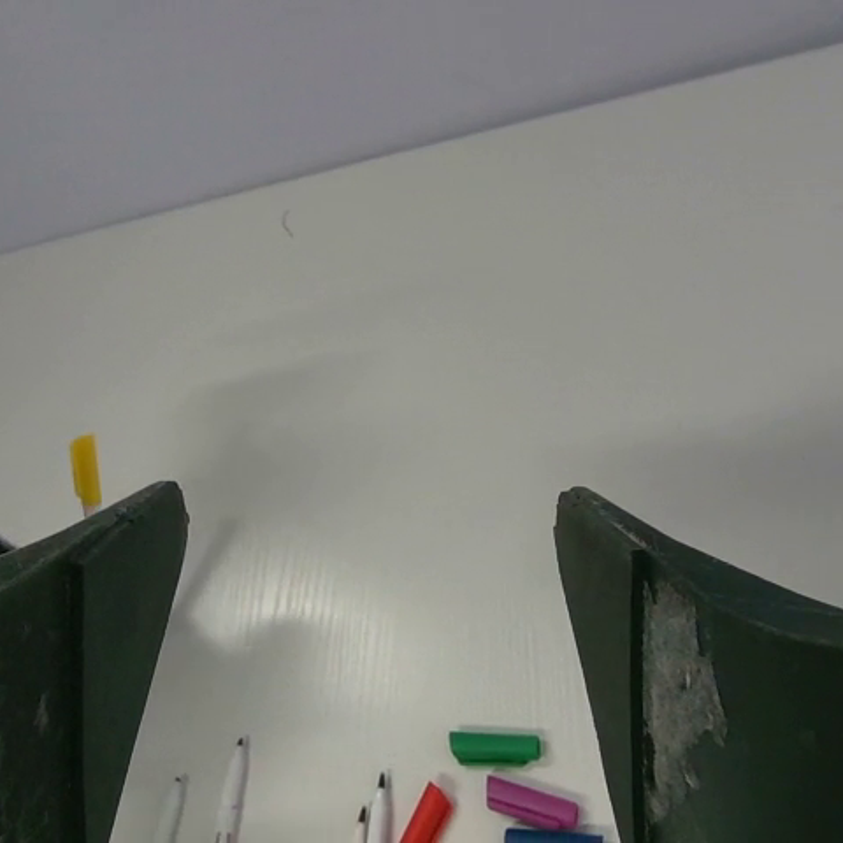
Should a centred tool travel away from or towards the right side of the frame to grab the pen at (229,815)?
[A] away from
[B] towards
[A]
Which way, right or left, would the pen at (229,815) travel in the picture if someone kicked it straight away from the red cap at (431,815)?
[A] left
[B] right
[A]
